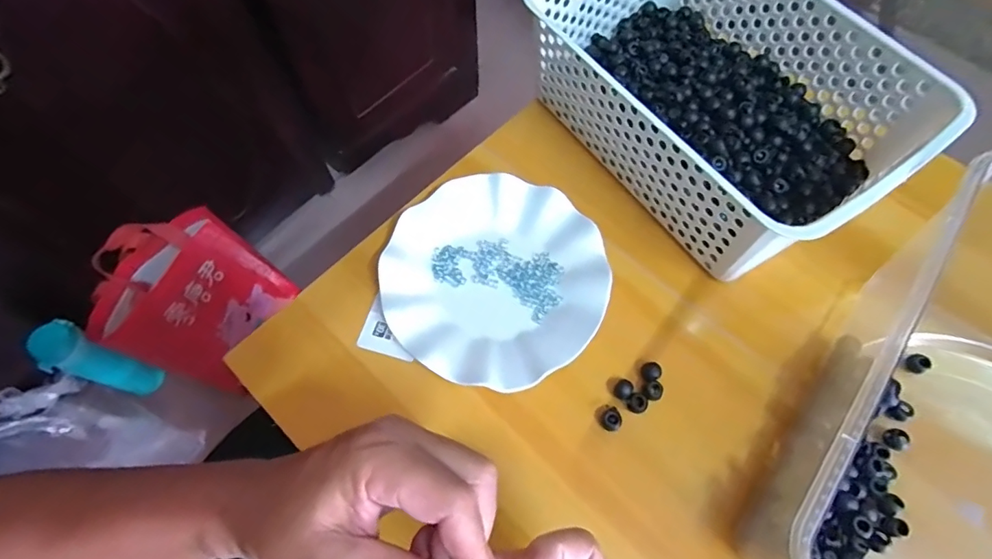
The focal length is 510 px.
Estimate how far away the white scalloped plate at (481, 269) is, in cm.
42.5
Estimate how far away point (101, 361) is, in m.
0.765
